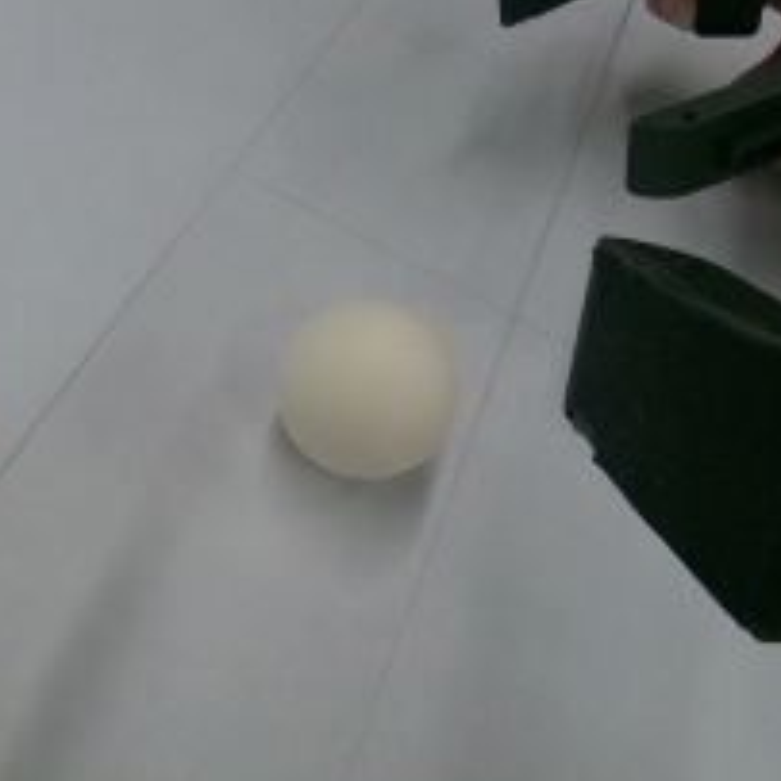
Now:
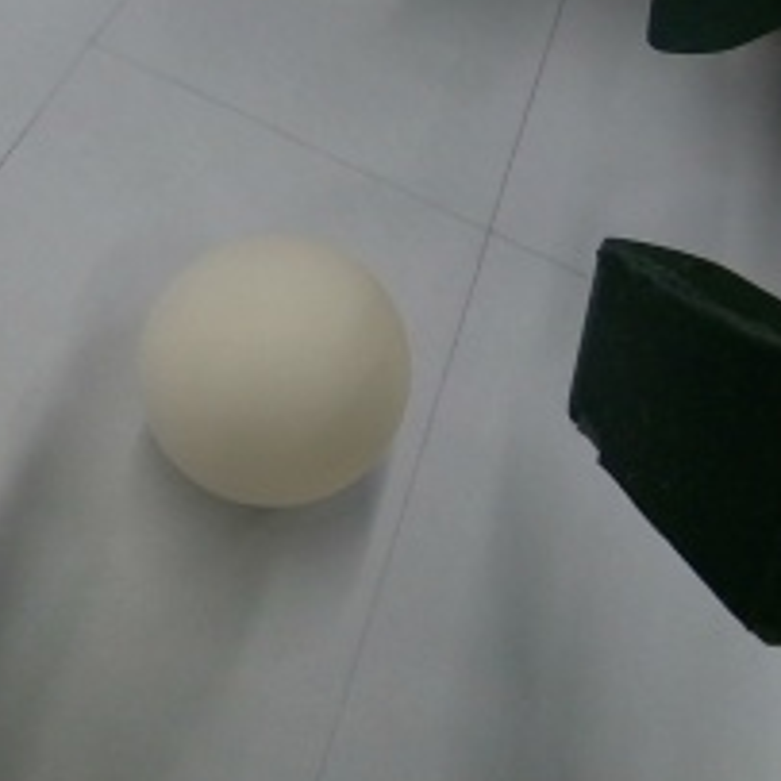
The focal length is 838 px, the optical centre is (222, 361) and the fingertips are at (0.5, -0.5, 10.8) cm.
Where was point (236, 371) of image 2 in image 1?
[348, 378]
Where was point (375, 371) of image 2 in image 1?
[436, 386]
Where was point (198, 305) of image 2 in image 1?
[319, 337]
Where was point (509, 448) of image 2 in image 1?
[526, 469]
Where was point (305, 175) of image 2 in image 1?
[382, 269]
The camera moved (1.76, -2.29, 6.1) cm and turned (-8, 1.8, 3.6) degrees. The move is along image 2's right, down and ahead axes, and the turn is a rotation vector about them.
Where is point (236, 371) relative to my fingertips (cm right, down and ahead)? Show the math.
Match in image 1: (348, 378)
Lens distortion: small
With the camera's turn undone = (348, 378) rotated by (8, -1.8, -3.6) degrees = (319, 254)
Parallax in y = 254 - 371 = -117 px
Pixels from centre = 254 - 361 = -107 px
Depth = (focal length * move down - pixels from centre * move ahead) / parallax = (838 * (-2.29) - (-107) * 6.1) / (-117) = (-1919.02 - (-652.7)) / (-117) = -1266.32 / (-117) = 10.8 cm
Right of the camera = (x - centre x) * depth / focal length = (236 - 222) * 10.8 / 838 = 0.2 cm
Down from the camera = (y - centre y) * depth / focal length = (371 - 361) * 10.8 / 838 = 0.1 cm
From the fingertips = (right, down, depth) - fingertips = (0.2, 0.1, 10.8) - (0.5, -0.5, 10.8) = (-0.3, 0.6, 0.0) cm
If I closed now, would that point be between the fingertips? yes
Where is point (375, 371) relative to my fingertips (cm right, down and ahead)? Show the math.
Match in image 1: (436, 386)
Lens distortion: small
With the camera's turn undone = (436, 386) rotated by (8, -1.8, -3.6) degrees = (407, 256)
Parallax in y = 256 - 371 = -115 px
Pixels from centre = 256 - 361 = -105 px
Depth = (focal length * move down - pixels from centre * move ahead) / parallax = (838 * (-2.29) - (-105) * 6.1) / (-115) = (-1919.02 - (-640.5)) / (-115) = -1278.52 / (-115) = 11.1 cm
Right of the camera = (x - centre x) * depth / focal length = (375 - 222) * 11.1 / 838 = 2.0 cm
Down from the camera = (y - centre y) * depth / focal length = (371 - 361) * 11.1 / 838 = 0.1 cm
From the fingertips = (right, down, depth) - fingertips = (2.0, 0.1, 11.1) - (0.5, -0.5, 10.8) = (1.5, 0.6, 0.3) cm
If I closed now, would that point be between the fingertips? yes
